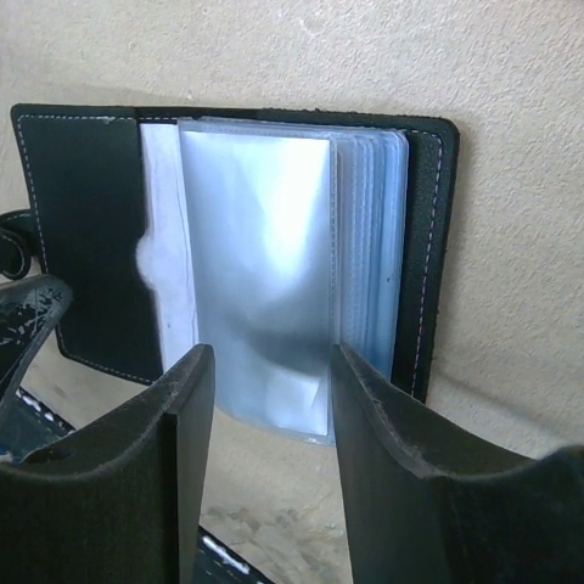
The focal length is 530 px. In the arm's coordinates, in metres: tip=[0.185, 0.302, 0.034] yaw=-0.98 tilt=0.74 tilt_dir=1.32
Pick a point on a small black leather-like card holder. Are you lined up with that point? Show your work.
Small black leather-like card holder: at (79, 228)
Where the gripper would land, going straight down: (288, 342)
Offset right in the picture ≈ -0.095 m
Offset up in the picture ≈ 0.022 m
Picture right, in the arm's axes = (cos(yaw), sin(yaw)) = (cos(-0.98), sin(-0.98)) = (0.557, -0.830)
Picture up, in the arm's axes = (-sin(yaw), cos(yaw)) = (0.830, 0.557)
Move = offset right × picture right + offset up × picture up = -0.095 × (0.557, -0.830) + 0.022 × (0.830, 0.557) = (-0.035, 0.091) m
New position = tip + move = (0.185, 0.302) + (-0.035, 0.091) = (0.150, 0.393) m
Distance to move = √((-0.035)² + 0.091²) = 0.097 m
Lined up (within 0.02 m)? 0.097 ≥ 0.02, so no
